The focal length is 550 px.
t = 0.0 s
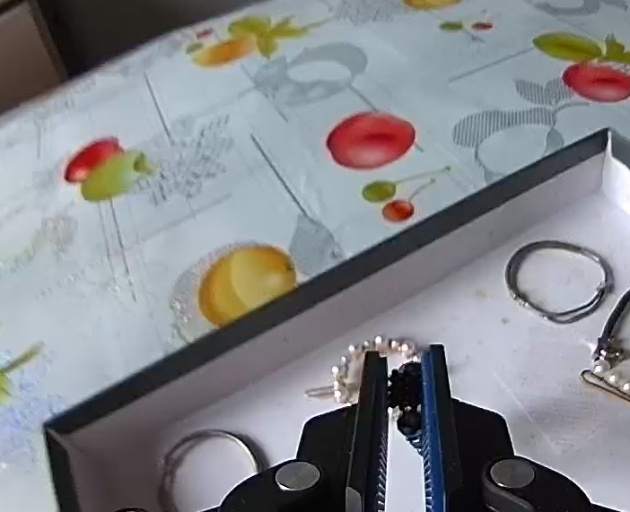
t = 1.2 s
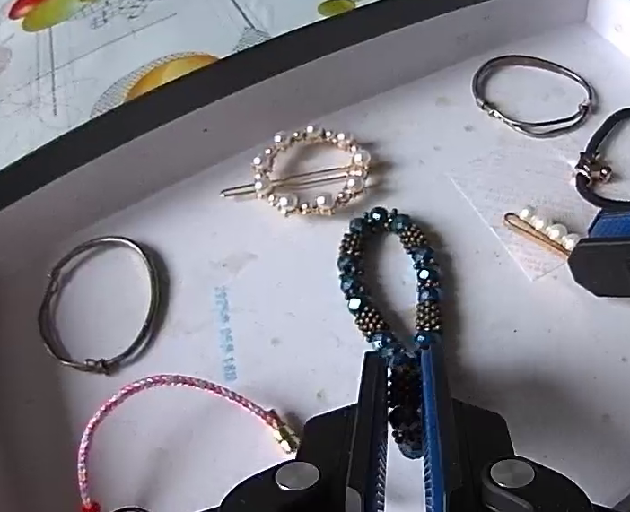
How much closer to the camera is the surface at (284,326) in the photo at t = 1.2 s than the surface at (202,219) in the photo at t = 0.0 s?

16.3 cm

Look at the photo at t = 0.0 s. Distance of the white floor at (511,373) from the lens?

21.0 cm

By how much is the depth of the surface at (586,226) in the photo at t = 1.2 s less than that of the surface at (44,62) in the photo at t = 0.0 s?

73.4 cm

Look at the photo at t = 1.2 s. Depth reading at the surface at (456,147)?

18.6 cm

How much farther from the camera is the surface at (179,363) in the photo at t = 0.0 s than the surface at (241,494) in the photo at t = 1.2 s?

13.5 cm

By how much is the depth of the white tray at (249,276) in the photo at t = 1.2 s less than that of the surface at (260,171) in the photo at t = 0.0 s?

17.0 cm

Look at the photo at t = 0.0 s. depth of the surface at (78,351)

27.7 cm

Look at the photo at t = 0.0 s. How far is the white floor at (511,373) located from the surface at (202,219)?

19.6 cm

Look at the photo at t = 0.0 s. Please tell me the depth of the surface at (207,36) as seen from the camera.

50.2 cm

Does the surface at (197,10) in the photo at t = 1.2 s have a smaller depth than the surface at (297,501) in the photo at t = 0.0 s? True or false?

false

